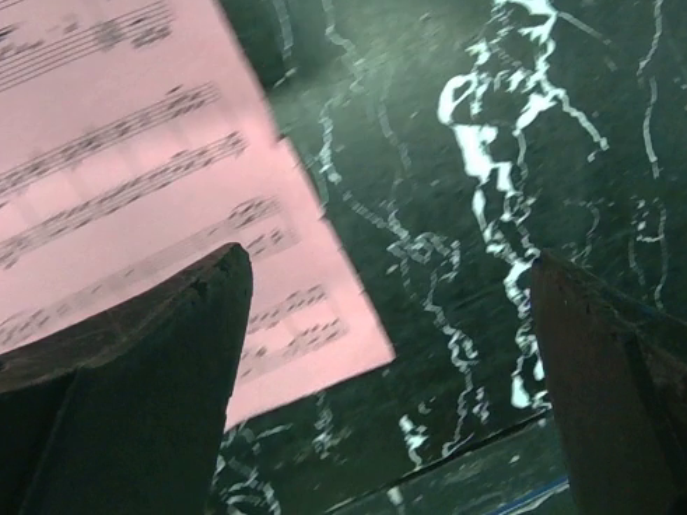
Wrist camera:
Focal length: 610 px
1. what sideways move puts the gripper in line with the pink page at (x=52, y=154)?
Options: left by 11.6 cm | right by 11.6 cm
left by 11.6 cm
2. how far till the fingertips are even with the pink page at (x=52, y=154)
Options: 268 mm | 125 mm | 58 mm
58 mm
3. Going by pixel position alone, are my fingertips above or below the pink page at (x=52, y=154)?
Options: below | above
below
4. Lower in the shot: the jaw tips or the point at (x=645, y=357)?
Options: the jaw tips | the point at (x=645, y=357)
the point at (x=645, y=357)
